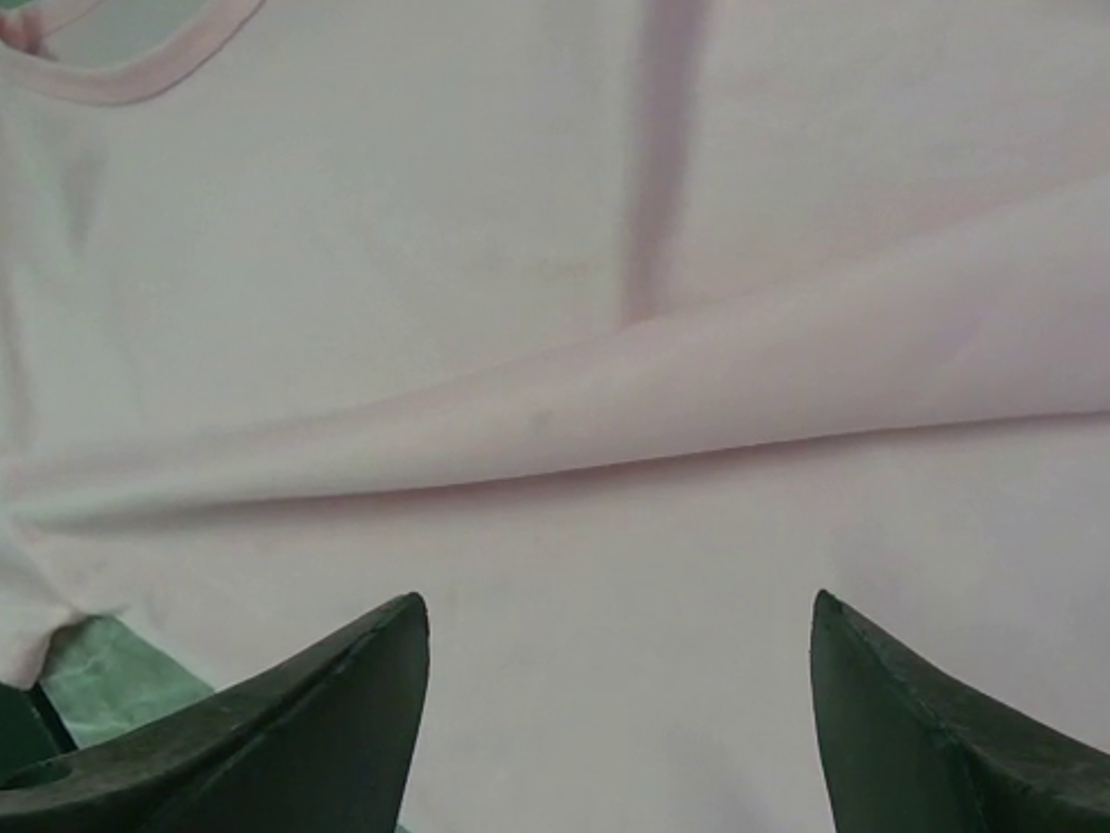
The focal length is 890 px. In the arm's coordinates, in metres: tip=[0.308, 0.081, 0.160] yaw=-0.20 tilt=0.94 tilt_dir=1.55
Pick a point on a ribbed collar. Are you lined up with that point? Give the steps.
Ribbed collar: at (136, 66)
Where the gripper would land, going straight down: (741, 583)
Offset right in the picture ≈ -0.246 m
Offset up in the picture ≈ 0.205 m
Picture right, in the arm's axes = (cos(yaw), sin(yaw)) = (cos(-0.20), sin(-0.20)) = (0.980, -0.199)
Picture up, in the arm's axes = (-sin(yaw), cos(yaw)) = (0.199, 0.980)
Move = offset right × picture right + offset up × picture up = -0.246 × (0.980, -0.199) + 0.205 × (0.199, 0.980) = (-0.200, 0.250) m
Goal = tip + move = (0.308, 0.081) + (-0.200, 0.250) = (0.108, 0.331) m
Length of the move = √((-0.200)² + 0.250²) = 0.320 m
Lined up (within 0.02 m)? 0.320 ≥ 0.02, so no
